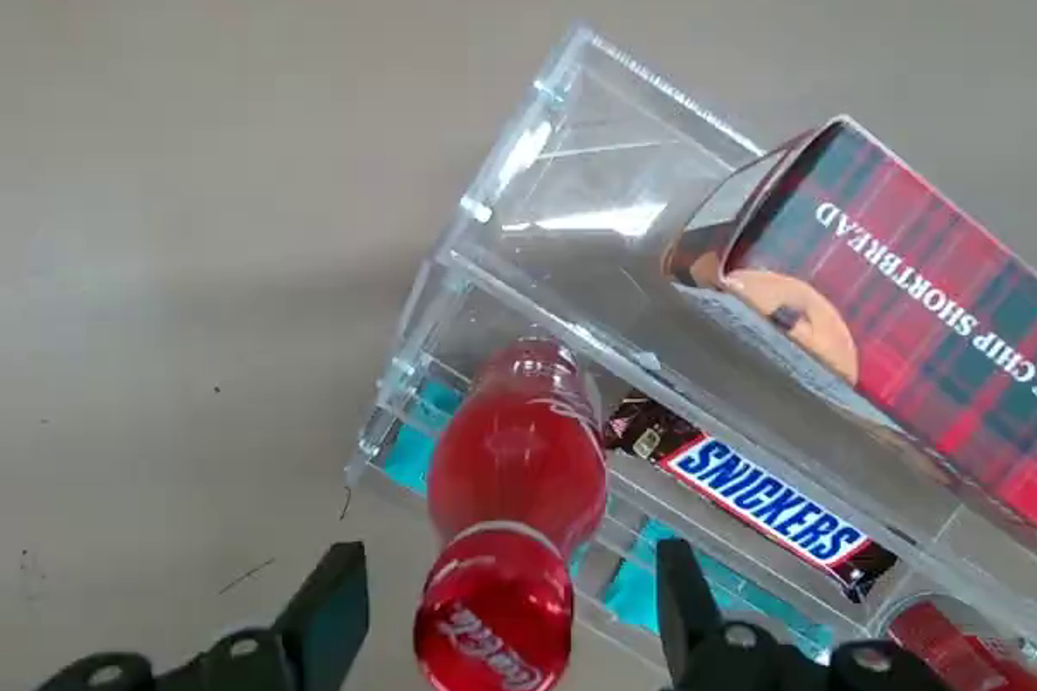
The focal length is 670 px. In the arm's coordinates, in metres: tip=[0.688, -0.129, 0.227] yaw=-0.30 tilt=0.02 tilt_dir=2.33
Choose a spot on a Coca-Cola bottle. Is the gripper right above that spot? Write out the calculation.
Coca-Cola bottle: at (503, 523)
Where the gripper would land: (516, 557)
Gap right in the picture ≈ -0.001 m
Gap up in the picture ≈ 0.019 m
Picture right, in the arm's axes = (cos(yaw), sin(yaw)) = (cos(-0.30), sin(-0.30)) = (0.955, -0.296)
Picture up, in the arm's axes = (-sin(yaw), cos(yaw)) = (0.296, 0.955)
Move = gap right × picture right + gap up × picture up = -0.001 × (0.955, -0.296) + 0.019 × (0.296, 0.955) = (0.005, 0.018) m
Target = tip + move = (0.688, -0.129) + (0.005, 0.018) = (0.693, -0.111) m
Length of the move = √(0.005² + 0.018²) = 0.019 m
Lined up (within 0.02 m)? 0.019 < 0.02, so yes
